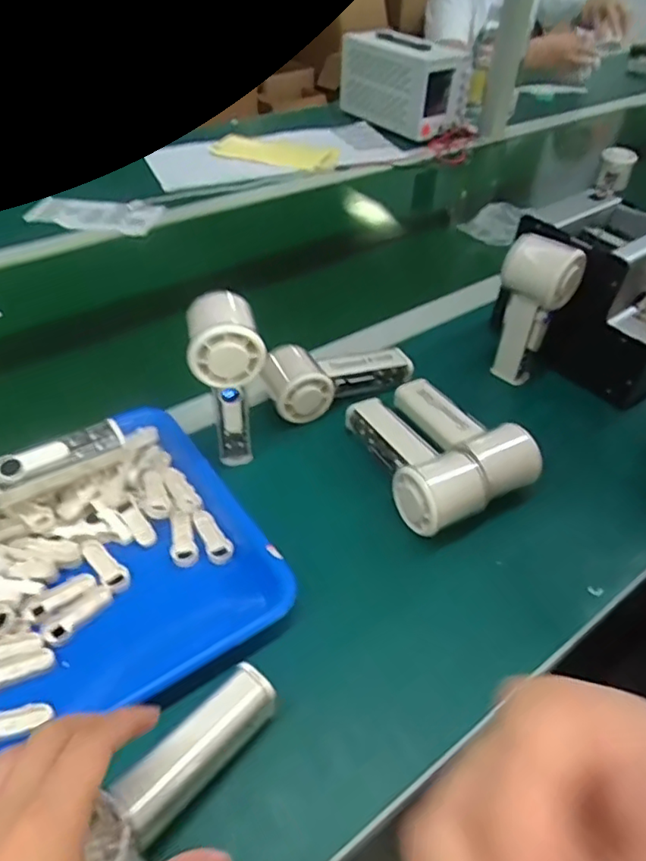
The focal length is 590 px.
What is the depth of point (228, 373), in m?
0.472
